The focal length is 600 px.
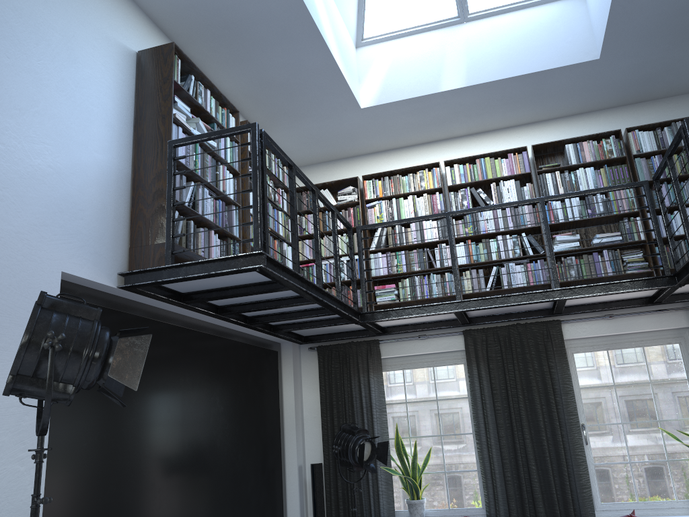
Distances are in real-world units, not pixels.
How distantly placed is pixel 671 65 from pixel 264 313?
4.38 meters

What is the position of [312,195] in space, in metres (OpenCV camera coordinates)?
(-0.25, -0.31, 4.67)

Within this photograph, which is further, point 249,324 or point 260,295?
point 249,324

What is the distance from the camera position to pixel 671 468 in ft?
17.6

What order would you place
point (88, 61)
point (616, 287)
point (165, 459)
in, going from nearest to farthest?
point (88, 61), point (165, 459), point (616, 287)

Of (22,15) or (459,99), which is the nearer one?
(22,15)

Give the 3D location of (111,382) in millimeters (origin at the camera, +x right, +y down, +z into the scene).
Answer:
(-928, 587, 2373)

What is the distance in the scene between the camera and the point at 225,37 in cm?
471

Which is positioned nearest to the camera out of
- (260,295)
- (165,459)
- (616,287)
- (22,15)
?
(22,15)

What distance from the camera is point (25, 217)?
9.75 ft

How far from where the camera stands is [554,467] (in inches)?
213

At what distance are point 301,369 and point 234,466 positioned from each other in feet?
5.36

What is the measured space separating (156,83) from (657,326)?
4849mm

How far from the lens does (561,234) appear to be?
580cm

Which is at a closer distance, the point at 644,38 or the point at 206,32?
the point at 206,32

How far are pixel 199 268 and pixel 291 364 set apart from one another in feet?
9.71

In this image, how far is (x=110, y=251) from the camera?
3.57m

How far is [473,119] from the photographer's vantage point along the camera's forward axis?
6292 mm

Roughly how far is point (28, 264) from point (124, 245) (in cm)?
81

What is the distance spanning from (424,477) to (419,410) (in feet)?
2.10

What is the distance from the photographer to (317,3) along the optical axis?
188 inches

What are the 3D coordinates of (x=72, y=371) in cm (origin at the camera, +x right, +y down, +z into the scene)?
(-96, 48, 210)

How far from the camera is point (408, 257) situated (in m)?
6.17
